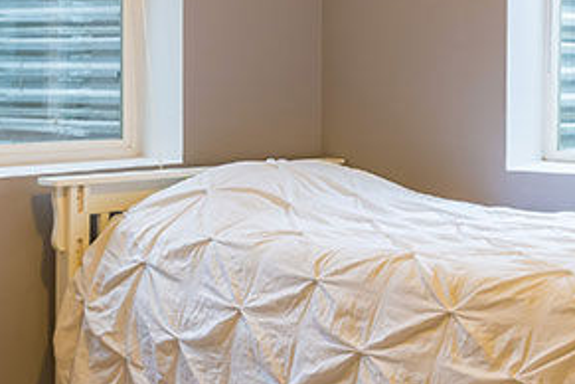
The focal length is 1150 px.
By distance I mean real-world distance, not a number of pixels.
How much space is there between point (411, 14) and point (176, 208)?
1.14m

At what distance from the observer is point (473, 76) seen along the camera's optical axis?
3.45m

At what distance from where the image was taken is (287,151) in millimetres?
3703

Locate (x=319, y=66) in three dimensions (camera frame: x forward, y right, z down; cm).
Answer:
(380, 10, -42)

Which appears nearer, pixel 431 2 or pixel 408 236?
pixel 408 236

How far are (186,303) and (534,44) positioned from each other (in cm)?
145

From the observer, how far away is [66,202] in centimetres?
291

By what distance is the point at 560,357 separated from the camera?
2045mm

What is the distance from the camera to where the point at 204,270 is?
105 inches

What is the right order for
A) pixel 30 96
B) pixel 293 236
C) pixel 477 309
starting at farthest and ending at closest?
pixel 30 96
pixel 293 236
pixel 477 309

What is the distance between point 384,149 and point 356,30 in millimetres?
396

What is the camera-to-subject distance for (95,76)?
3.34 meters

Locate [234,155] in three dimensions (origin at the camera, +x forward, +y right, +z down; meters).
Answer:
(3.52, -0.16, -0.11)

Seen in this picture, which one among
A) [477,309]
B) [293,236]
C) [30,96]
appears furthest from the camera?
[30,96]

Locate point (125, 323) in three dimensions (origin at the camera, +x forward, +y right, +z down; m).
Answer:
(2.83, -0.40, 0.32)

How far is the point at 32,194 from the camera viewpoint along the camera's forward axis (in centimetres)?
300

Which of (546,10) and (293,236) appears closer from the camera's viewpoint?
(293,236)

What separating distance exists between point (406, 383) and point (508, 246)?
1.49 feet

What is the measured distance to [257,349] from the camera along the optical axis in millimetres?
2519

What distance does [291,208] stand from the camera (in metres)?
2.91

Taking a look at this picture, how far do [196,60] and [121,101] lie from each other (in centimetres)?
26

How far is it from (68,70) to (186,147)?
403 mm

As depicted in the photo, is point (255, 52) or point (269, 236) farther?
point (255, 52)
